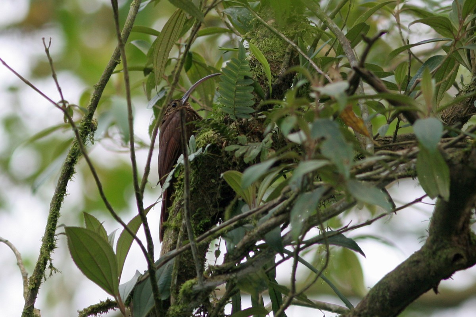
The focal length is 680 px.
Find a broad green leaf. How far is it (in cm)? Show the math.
Pixel: (167, 42)
Endpoints: (155, 84), (179, 9)
Size in the image = sqrt((179 - 155)^2 + (84 - 9)^2) = 79 px
Actual size: about 9.9 cm
Distance = focal length * actual size / size in the image = 680 * 9.9 / 79 = 85.2 cm
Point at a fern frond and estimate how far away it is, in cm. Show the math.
Pixel: (237, 87)
Endpoints: (235, 119), (238, 42)
Size in the image = sqrt((238 - 235)^2 + (119 - 42)^2) = 77 px
Actual size: about 9.6 cm
Distance = focal length * actual size / size in the image = 680 * 9.6 / 77 = 84.8 cm
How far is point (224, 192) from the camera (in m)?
0.852
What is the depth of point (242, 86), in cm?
83.7
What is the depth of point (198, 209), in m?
0.835
